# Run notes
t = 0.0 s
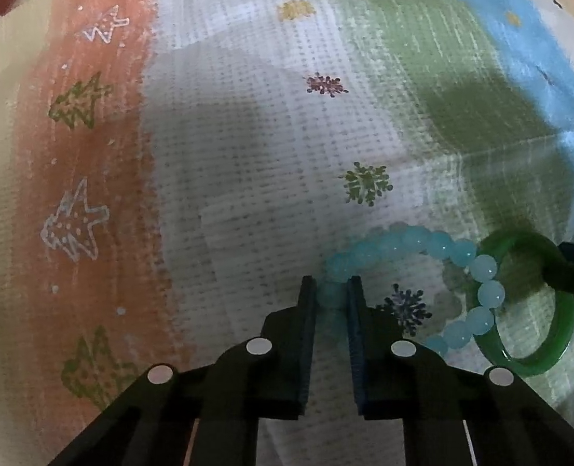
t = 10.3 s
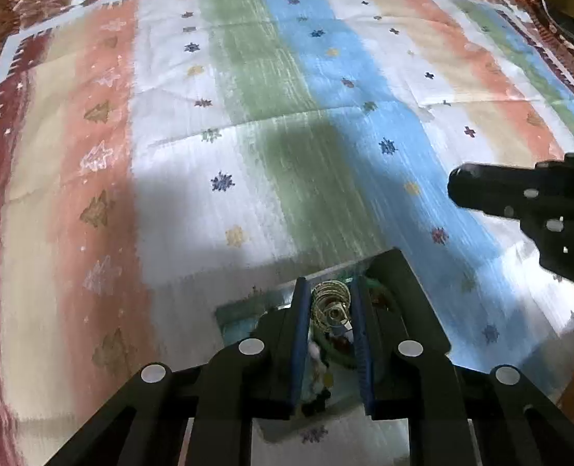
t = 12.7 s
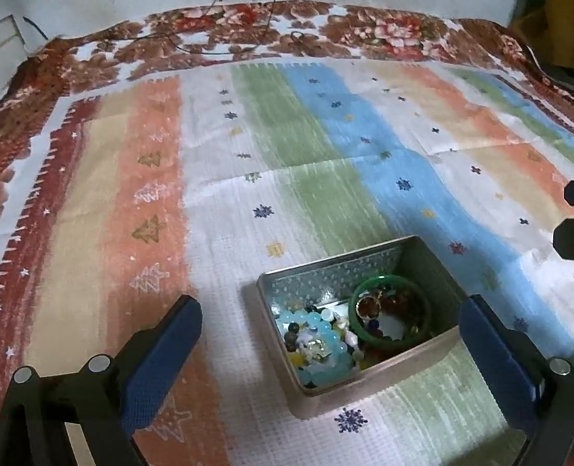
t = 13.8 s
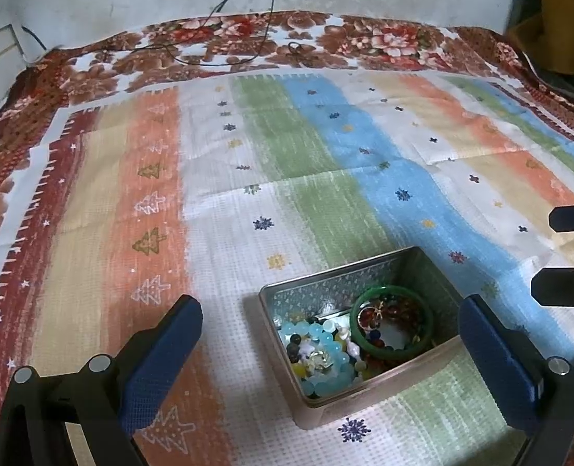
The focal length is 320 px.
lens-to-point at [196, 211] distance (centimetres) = 37
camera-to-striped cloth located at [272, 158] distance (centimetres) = 45
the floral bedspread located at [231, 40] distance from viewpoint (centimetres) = 84
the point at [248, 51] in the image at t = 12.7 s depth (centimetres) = 73
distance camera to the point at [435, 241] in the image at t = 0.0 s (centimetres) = 12
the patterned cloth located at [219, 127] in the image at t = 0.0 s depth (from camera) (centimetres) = 14
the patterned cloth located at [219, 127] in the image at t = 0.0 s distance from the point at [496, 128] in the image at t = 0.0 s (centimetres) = 15
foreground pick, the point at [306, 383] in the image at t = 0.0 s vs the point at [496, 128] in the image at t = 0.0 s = point at [306, 383] in the image at t = 0.0 s
